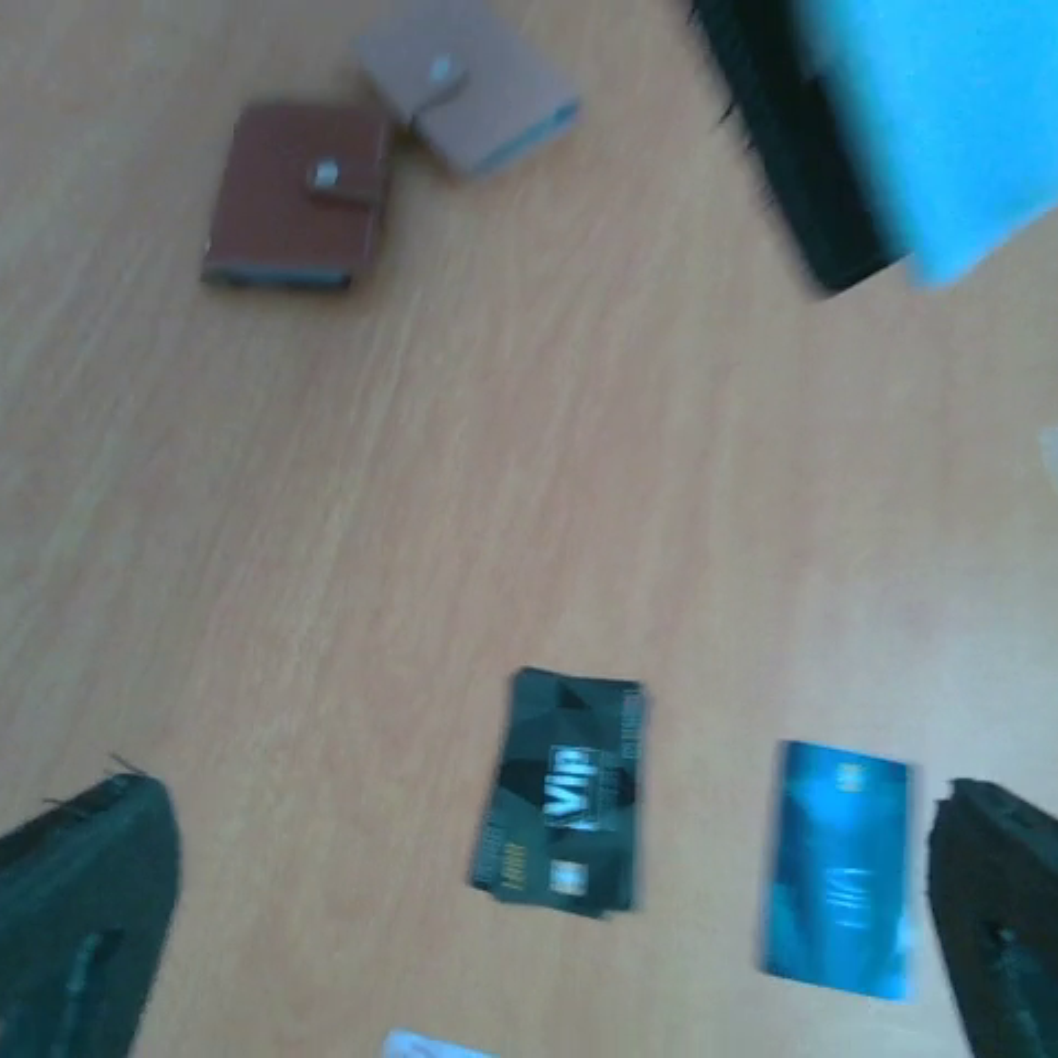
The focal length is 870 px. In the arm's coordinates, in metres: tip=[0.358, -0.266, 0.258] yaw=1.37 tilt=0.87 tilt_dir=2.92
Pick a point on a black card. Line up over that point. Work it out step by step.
Black card: pixel (556, 847)
Going straight down, the gripper lands at: (530, 883)
Gap right in the picture: about 0.010 m
Gap up in the picture: about 0.013 m
Picture right, in the arm's axes = (cos(yaw), sin(yaw)) = (cos(1.37), sin(1.37)) = (0.199, 0.980)
Picture up, in the arm's axes = (-sin(yaw), cos(yaw)) = (-0.980, 0.199)
Move = gap right * picture right + gap up * picture up = 0.010 * (0.199, 0.980) + 0.013 * (-0.980, 0.199) = (-0.011, 0.012) m
New position = tip + move = (0.358, -0.266) + (-0.011, 0.012) = (0.347, -0.254) m
Distance to move = sqrt((-0.011)^2 + 0.012^2) = 0.016 m
Already lined up (within 0.02 m)? 0.016 < 0.02, so yes
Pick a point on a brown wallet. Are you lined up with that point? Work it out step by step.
Brown wallet: pixel (296, 221)
Going straight down, the gripper lands at: (530, 883)
Gap right in the picture: about -0.118 m
Gap up in the picture: about 0.284 m
Picture right, in the arm's axes = (cos(yaw), sin(yaw)) = (cos(1.37), sin(1.37)) = (0.199, 0.980)
Picture up, in the arm's axes = (-sin(yaw), cos(yaw)) = (-0.980, 0.199)
Move = gap right * picture right + gap up * picture up = -0.118 * (0.199, 0.980) + 0.284 * (-0.980, 0.199) = (-0.302, -0.059) m
New position = tip + move = (0.358, -0.266) + (-0.302, -0.059) = (0.056, -0.325) m
Distance to move = sqrt((-0.302)^2 + (-0.059)^2) = 0.308 m
Lined up (within 0.02 m)? 0.308 >= 0.02, so no
